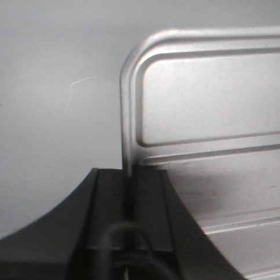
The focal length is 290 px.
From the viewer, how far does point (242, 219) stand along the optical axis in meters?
0.16

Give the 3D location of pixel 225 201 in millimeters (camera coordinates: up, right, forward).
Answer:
(-31, 43, 151)

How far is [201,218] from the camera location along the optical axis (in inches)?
5.89

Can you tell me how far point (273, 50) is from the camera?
0.414ft

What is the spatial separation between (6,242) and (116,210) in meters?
0.04

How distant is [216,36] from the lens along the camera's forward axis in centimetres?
11.8

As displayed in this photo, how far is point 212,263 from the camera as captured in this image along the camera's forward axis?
0.07 metres

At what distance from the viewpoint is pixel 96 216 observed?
9.0cm

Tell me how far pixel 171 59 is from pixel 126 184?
0.05 meters

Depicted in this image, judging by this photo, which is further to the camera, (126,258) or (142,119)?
(142,119)

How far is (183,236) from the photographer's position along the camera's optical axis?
7.8 centimetres

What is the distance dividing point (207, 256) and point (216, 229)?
9.0 cm

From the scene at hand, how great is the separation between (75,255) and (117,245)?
1.8 centimetres

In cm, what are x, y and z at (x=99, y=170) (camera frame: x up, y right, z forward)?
(-1.3, -1.7, 11.8)

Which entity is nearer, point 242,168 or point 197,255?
point 197,255

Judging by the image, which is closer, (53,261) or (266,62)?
(53,261)

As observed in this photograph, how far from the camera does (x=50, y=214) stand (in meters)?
0.08
